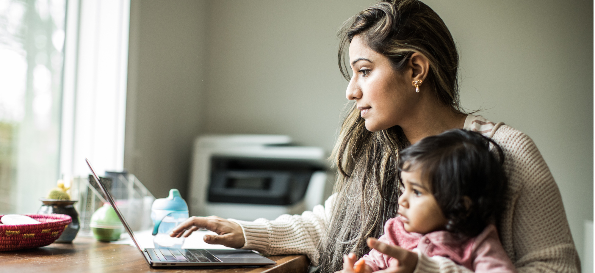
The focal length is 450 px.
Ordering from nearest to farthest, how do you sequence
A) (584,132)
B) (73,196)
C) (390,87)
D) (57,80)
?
(390,87)
(73,196)
(57,80)
(584,132)

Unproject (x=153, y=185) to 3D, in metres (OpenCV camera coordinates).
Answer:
(-0.69, 0.23, 2.15)

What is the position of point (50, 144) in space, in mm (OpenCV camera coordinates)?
(-955, 29, 1729)

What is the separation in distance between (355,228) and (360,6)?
1.69m

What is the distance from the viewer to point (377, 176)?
108 cm

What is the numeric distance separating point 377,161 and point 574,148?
163cm

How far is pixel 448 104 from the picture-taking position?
39.6 inches

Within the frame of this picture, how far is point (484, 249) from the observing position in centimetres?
71

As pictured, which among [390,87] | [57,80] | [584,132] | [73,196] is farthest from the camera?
[584,132]

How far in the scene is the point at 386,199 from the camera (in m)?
1.06

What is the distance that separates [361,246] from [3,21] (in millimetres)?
1382

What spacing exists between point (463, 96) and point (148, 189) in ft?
5.40

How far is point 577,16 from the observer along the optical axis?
2.22 m

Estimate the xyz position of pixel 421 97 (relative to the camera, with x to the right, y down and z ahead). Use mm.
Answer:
(274, -87, 992)

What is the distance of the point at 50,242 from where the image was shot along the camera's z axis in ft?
3.36

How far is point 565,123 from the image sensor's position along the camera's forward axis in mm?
2232

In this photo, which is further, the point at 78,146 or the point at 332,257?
the point at 78,146

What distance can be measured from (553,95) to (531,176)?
5.61 ft

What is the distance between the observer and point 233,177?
2199mm

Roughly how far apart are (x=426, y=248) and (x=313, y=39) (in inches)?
75.4

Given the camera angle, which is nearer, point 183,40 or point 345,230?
point 345,230

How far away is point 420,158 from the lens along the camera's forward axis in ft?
2.45

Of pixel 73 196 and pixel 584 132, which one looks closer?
pixel 73 196
